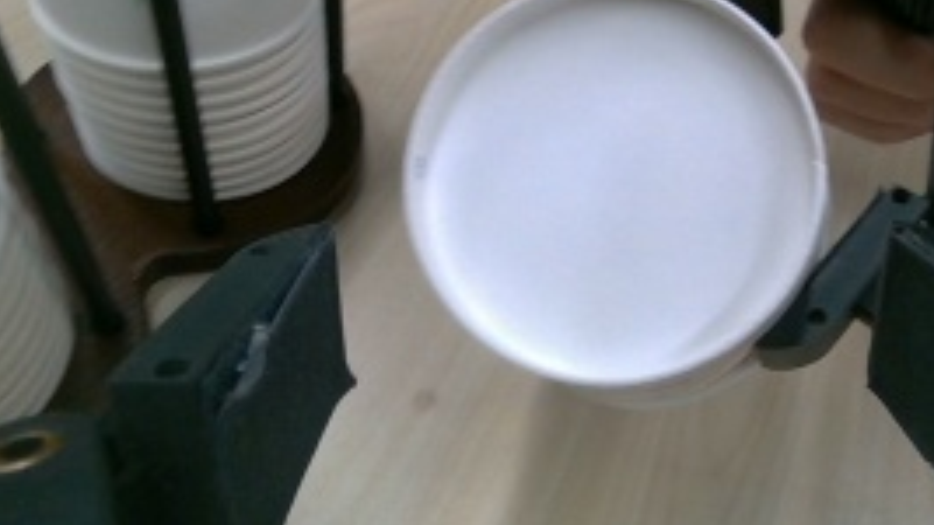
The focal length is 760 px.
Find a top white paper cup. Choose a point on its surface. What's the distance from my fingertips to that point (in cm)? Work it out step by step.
Where the fingertips would meet: pixel (600, 271), depth ≈ 11.4 cm
Top white paper cup: pixel (620, 176), depth ≈ 9.9 cm
Forward = object depth − fingertip depth = 9.9 − 11.4 = -1.5 cm
Right of the fingertips ≈ 0.1 cm
Down from the fingertips ≈ -1.3 cm
Distance = √(forward² + right² + down²) = √((-1.5)² + 0.1² + (-1.3)²) = 2.0 cm
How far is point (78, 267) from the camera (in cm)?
17.2
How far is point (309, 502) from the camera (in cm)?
18.7
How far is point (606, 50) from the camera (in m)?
0.100
